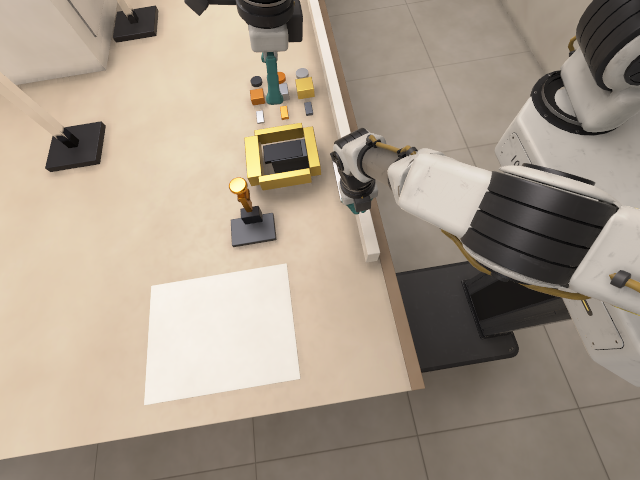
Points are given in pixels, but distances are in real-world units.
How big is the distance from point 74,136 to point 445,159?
1.145m

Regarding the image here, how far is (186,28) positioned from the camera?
119.2 centimetres

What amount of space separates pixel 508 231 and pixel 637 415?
174.5 centimetres

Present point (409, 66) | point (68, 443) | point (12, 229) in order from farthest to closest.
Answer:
point (409, 66) → point (12, 229) → point (68, 443)

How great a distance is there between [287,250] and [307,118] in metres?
0.455

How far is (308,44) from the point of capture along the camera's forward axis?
3.658 feet

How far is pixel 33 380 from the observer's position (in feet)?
2.386

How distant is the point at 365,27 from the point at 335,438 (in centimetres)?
266.1

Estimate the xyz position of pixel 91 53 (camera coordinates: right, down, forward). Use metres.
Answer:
(-0.799, -0.652, 1.064)

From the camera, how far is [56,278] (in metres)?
0.824

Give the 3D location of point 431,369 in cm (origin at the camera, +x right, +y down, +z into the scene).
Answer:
(42.8, 49.7, 116.8)

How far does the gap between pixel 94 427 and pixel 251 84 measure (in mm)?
1058

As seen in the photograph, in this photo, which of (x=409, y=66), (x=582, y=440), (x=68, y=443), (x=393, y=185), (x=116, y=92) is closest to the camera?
(x=393, y=185)

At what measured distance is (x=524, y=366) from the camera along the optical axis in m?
1.372

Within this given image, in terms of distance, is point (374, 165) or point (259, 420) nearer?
point (374, 165)

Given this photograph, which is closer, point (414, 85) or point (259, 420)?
point (259, 420)

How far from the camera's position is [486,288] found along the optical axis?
111.0cm

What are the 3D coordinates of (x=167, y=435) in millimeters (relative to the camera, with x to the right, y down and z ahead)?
(-678, 869, 1353)

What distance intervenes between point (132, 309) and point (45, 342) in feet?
0.724

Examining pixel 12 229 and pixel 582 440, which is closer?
pixel 12 229

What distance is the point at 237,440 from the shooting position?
1330mm

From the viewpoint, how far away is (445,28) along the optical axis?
88.17 inches

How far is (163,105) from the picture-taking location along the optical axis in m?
1.043
